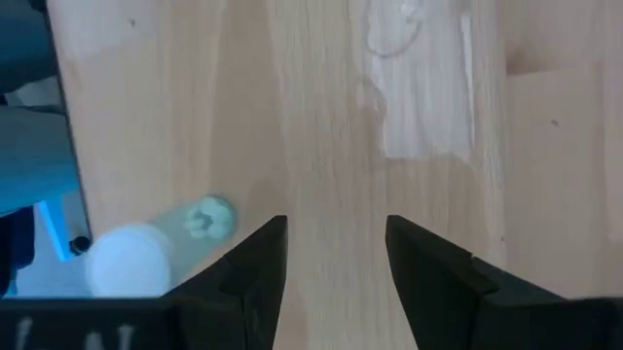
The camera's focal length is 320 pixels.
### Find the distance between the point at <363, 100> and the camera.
The point at <363, 100> sits about 13.4 cm away.

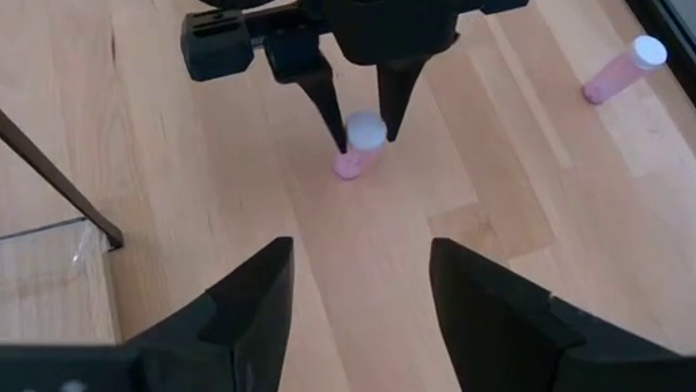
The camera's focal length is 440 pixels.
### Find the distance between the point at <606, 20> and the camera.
The point at <606, 20> sits about 43.7 cm away.

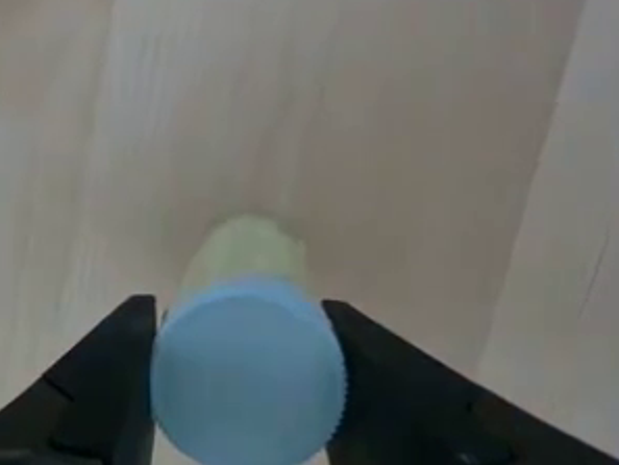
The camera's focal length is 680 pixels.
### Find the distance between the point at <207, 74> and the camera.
The point at <207, 74> sits about 13.8 cm away.

